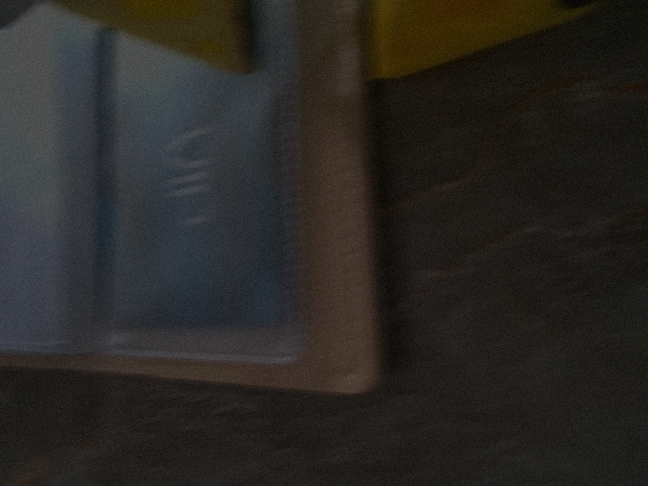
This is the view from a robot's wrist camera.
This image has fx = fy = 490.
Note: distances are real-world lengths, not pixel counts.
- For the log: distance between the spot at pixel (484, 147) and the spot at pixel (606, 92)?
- 2 centimetres
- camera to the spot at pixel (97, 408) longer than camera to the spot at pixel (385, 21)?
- Yes
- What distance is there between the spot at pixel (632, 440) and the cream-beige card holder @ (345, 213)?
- 6 centimetres
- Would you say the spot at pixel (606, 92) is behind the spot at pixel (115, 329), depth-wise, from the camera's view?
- No
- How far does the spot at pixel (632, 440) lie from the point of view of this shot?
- 7 centimetres
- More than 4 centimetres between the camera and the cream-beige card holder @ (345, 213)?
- Yes
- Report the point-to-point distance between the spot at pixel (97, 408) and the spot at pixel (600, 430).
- 12 centimetres
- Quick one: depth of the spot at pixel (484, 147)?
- 8 centimetres
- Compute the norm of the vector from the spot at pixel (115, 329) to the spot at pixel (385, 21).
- 9 centimetres
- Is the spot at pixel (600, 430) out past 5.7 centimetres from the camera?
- Yes
